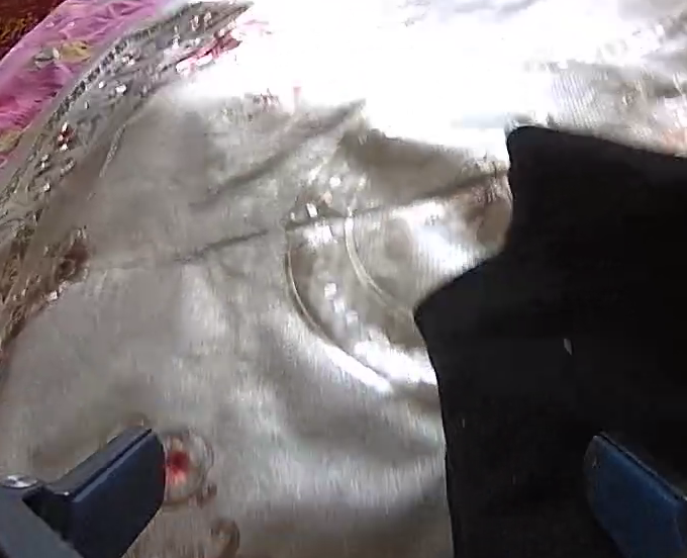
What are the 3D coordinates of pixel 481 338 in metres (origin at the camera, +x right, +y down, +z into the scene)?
(0.034, 0.015, 0.184)

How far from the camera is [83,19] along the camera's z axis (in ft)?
3.21

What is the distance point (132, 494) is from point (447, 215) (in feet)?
0.71

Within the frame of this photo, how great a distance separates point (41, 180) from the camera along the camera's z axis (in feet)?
1.84

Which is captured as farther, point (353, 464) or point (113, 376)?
point (113, 376)

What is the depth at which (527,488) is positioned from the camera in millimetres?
149

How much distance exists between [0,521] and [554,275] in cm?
14.3

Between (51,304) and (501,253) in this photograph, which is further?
(51,304)

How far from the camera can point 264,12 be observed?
2.145 ft

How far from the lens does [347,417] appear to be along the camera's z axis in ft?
0.81

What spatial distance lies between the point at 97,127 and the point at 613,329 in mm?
534

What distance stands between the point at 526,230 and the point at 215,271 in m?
0.18

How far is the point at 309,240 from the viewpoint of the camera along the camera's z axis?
0.34 m

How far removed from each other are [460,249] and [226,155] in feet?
0.58

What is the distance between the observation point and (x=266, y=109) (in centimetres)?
44.1

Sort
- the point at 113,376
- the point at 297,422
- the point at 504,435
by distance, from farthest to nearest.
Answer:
the point at 113,376, the point at 297,422, the point at 504,435

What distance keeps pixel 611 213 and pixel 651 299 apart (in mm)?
27

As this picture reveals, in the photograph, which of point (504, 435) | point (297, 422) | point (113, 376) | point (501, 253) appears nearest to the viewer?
point (504, 435)

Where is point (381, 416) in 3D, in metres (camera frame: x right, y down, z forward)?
(0.012, 0.045, 0.244)

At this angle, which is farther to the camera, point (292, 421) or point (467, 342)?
point (292, 421)

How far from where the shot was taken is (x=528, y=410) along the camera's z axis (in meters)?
0.16

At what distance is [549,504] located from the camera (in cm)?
14.4

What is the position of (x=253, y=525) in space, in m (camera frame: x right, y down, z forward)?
(-0.028, 0.077, 0.225)
